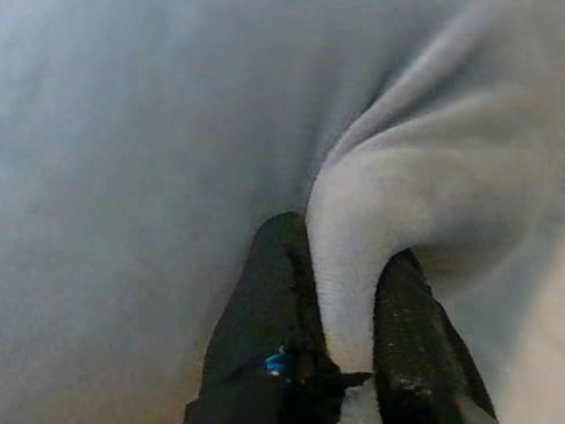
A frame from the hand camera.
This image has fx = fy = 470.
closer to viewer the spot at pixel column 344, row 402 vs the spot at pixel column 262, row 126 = the spot at pixel column 344, row 402
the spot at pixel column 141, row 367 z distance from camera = 8 cm
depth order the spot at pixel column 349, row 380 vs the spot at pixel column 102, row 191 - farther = the spot at pixel column 102, row 191
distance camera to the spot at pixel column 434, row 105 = 10 cm
